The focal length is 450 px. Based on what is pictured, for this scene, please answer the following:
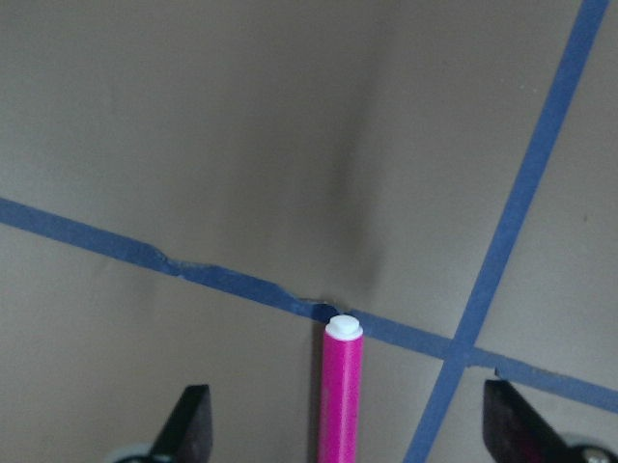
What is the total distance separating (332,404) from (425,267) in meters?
0.070

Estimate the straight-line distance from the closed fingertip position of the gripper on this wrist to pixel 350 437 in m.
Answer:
0.046

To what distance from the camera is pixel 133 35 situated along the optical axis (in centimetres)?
16.8

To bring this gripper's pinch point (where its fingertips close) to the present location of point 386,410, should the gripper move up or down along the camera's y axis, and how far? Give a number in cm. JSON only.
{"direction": "down", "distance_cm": 2.2}

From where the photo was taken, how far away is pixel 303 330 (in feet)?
0.627

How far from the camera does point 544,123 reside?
180mm

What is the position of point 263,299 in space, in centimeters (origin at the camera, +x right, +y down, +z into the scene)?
(-2.2, 3.0, 18.8)

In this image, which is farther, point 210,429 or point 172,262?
point 172,262

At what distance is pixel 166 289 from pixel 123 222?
0.107 feet

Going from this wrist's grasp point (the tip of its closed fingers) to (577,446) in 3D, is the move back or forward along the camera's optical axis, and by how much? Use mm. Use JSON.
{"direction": "back", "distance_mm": 54}

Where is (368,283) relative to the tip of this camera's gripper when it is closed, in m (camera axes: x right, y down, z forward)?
(0.012, -0.037, 0.029)

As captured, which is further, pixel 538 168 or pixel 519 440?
pixel 538 168

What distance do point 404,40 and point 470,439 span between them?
176mm

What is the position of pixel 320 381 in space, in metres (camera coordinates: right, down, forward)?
(0.002, 0.067, 0.196)

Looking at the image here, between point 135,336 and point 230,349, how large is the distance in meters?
0.040

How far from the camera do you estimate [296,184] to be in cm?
18.1

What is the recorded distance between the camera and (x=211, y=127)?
0.175 m

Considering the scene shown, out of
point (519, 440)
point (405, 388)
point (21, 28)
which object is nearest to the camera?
point (519, 440)

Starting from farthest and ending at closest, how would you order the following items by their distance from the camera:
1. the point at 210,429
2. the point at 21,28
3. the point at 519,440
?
the point at 21,28
the point at 210,429
the point at 519,440

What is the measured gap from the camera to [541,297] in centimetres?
19.3

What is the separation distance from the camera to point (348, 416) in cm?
19.0

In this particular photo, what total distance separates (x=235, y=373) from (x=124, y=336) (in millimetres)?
50

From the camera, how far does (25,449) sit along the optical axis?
0.196 metres

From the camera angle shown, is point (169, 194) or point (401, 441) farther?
point (401, 441)

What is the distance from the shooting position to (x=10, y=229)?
179 mm

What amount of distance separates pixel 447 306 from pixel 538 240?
4.7 centimetres

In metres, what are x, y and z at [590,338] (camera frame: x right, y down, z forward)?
(0.122, 0.049, 0.197)
